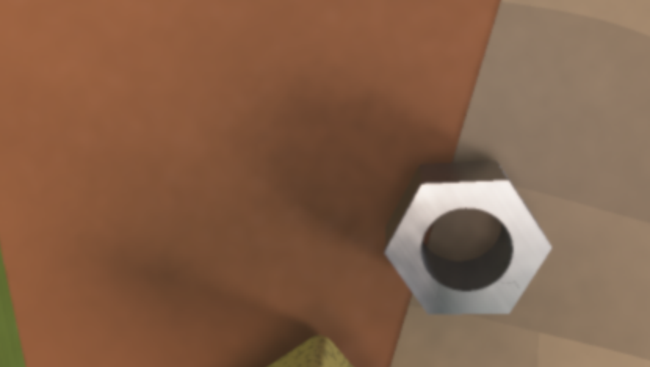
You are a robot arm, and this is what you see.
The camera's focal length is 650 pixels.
Q1. Say the depth of the surface at <602, 297>.
A: 28.8 cm
B: 16.6 cm
A1. B

Q2. How far does the camera sit from the nut at pixel <472, 276>?
A: 15.8 cm
B: 32.9 cm
A2. A

Q3. From this vantage point, how far off is the surface at <370, 29>?
A: 28.0 cm
B: 15.3 cm
A3. B

